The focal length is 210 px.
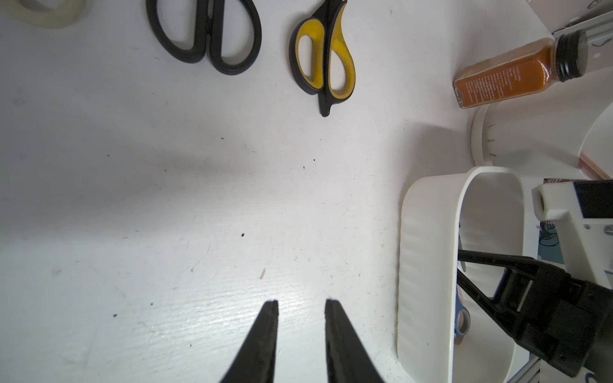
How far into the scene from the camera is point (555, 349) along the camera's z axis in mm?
158

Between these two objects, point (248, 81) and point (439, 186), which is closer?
point (248, 81)

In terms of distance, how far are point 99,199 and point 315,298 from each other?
172mm

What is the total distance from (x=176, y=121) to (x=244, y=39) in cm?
7.5

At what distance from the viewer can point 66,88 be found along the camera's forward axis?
4.46 inches

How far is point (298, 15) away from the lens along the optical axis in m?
0.177

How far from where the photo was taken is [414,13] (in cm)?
24.8

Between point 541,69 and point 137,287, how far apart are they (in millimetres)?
403

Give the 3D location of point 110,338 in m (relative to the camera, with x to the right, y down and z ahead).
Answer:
(-0.114, 0.083, 0.126)

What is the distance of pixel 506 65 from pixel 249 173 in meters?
0.310

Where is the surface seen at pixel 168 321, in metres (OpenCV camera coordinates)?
(-0.088, 0.082, 0.140)

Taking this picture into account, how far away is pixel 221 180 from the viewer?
153mm

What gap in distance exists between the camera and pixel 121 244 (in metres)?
0.127

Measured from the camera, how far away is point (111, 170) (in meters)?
0.124

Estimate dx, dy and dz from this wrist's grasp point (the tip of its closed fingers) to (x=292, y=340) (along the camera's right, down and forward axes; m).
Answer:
(-0.009, 0.075, 0.092)

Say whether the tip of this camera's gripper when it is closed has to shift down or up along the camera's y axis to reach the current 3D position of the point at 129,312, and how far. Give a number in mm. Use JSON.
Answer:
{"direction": "down", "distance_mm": 21}

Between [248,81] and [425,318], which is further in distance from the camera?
[425,318]

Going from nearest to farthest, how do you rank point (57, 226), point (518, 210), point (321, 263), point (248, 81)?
point (57, 226) → point (248, 81) → point (321, 263) → point (518, 210)

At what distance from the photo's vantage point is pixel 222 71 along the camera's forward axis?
14.5 centimetres

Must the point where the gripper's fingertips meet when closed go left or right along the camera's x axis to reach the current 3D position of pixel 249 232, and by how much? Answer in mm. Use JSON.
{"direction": "left", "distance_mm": 41}

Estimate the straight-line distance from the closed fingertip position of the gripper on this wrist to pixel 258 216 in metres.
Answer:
0.085

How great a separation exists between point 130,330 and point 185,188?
0.284ft

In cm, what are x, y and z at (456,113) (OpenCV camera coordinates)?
(21.6, -9.8, 30.3)

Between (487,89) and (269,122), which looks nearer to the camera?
(269,122)

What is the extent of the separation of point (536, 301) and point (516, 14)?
18.96 inches

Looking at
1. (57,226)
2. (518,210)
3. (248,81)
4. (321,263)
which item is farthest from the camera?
(518,210)

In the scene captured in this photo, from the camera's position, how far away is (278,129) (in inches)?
6.80
